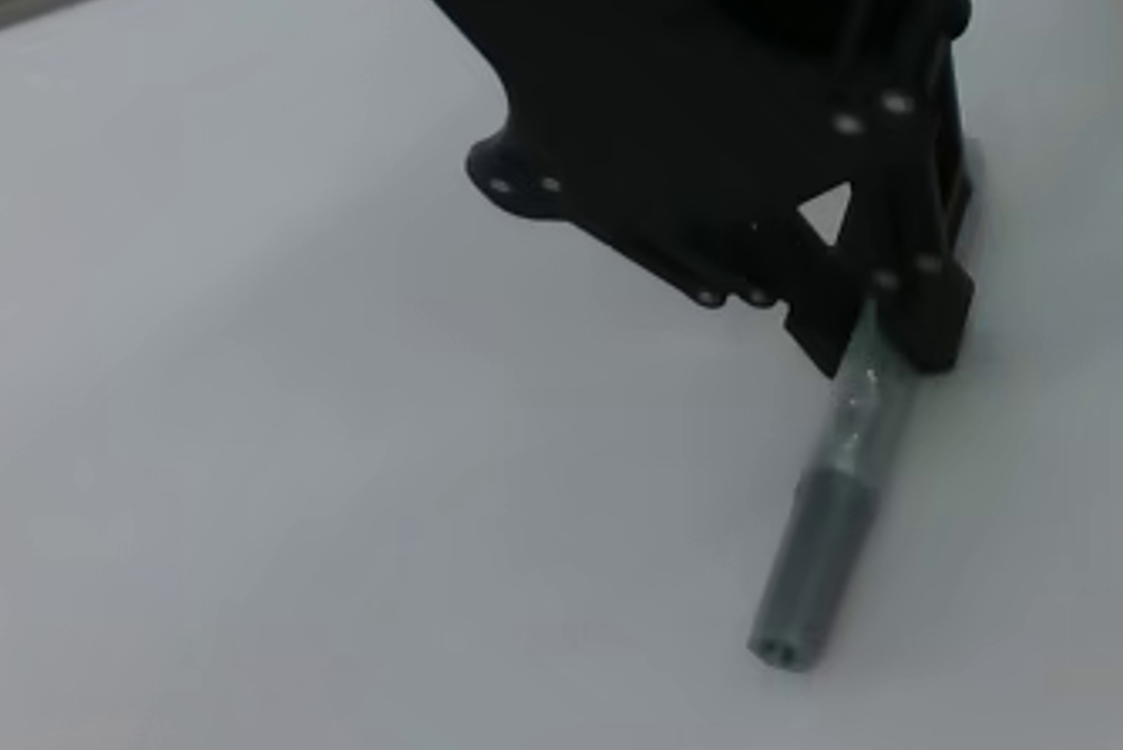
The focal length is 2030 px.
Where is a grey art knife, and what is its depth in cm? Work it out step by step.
Position in the image: (822, 522)
Edges: (800, 480), (876, 507)
Apparent size = sqrt((876 - 800)^2 + (507 - 480)^2) = 81 px
True size ≈ 1.3 cm
Depth = focal length * true size / apparent size = 2030 * 1.3 / 81 = 32.6 cm
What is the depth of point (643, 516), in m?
0.358
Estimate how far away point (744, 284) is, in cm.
33.6
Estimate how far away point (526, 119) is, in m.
0.291
